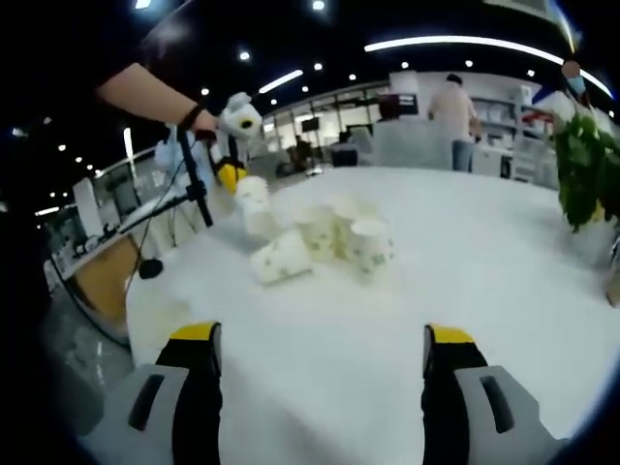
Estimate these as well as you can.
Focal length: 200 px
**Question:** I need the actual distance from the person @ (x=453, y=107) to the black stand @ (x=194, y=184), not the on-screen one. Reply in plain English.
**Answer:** The 3D distance between the person @ (x=453, y=107) and the black stand @ (x=194, y=184) comes to 235.8 centimetres.

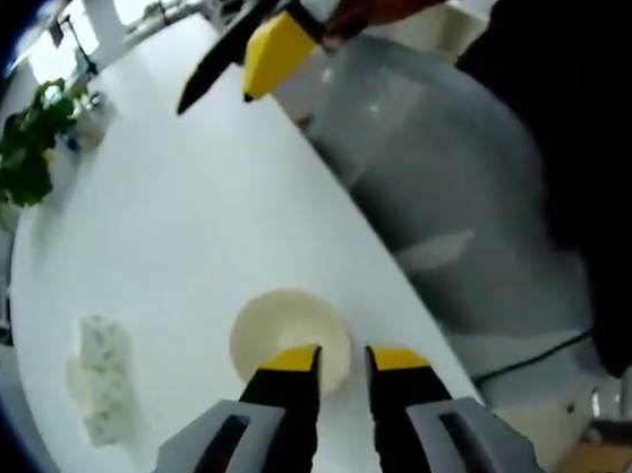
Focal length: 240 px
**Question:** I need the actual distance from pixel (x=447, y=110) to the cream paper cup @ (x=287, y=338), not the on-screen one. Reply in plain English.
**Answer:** The 3D distance between pixel (x=447, y=110) and the cream paper cup @ (x=287, y=338) comes to 23.5 centimetres.

